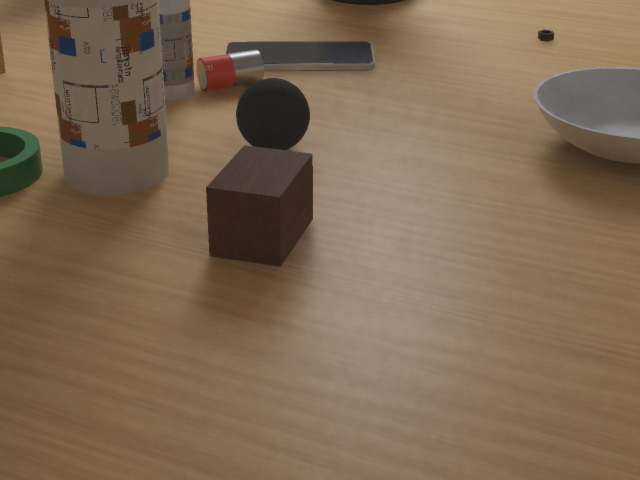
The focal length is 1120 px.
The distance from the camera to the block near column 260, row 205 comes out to 78.9 centimeters.
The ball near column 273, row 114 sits 94.9 centimeters from the camera.
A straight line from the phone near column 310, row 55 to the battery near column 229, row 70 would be 12.0 centimeters long.
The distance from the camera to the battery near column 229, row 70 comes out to 111.5 centimeters.
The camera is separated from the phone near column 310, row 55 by 119.9 centimeters.
